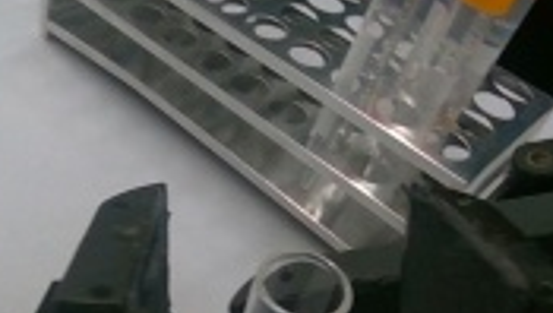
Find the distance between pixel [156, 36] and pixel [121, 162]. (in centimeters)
6.4 cm.
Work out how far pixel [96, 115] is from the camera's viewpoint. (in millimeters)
346 mm.
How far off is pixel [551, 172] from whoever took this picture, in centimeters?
14.6 cm.
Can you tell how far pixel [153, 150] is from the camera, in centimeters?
33.7 cm.
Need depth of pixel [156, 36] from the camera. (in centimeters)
33.7 cm.
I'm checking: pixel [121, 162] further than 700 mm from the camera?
Nope.
